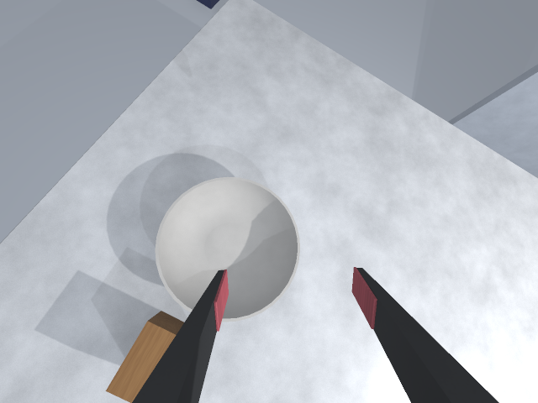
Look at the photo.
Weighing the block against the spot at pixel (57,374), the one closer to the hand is the block.
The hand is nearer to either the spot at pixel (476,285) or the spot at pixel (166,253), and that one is the spot at pixel (166,253).
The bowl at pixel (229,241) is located 17.9cm from the end effector's fingertips.
